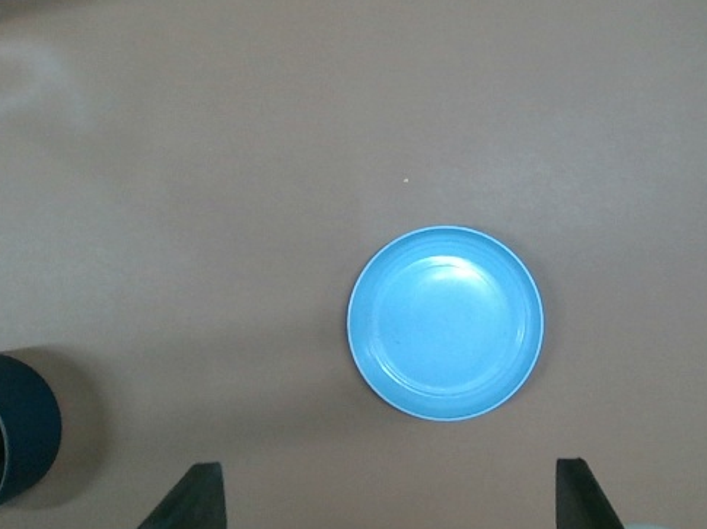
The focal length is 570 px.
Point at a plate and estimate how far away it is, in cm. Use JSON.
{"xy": [445, 314], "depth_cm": 58.6}
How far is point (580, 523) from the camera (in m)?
0.124
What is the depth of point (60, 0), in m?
0.592
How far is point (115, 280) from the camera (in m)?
0.600
